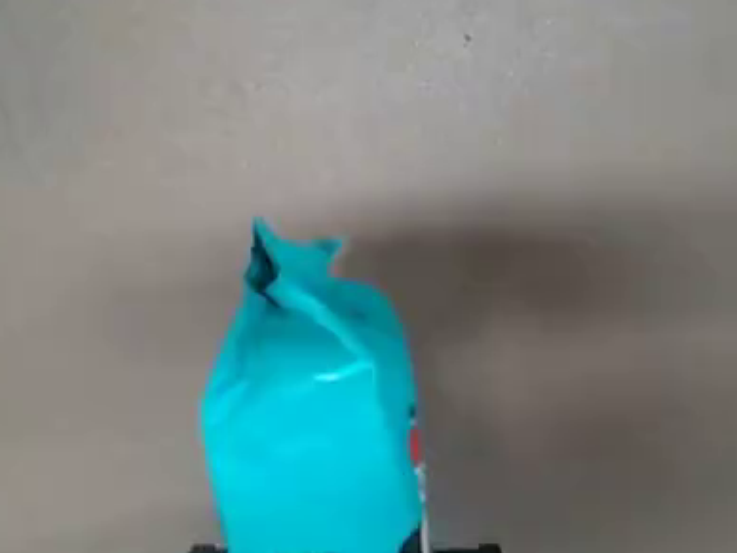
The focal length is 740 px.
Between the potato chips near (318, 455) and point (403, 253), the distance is 7.7 centimeters.
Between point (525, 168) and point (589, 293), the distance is 3.3 centimeters.
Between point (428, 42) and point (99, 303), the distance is 10.4 centimeters.
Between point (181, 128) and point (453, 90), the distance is 6.5 centimeters.
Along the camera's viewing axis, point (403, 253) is 17.9 centimeters out.
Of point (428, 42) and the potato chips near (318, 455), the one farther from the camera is point (428, 42).
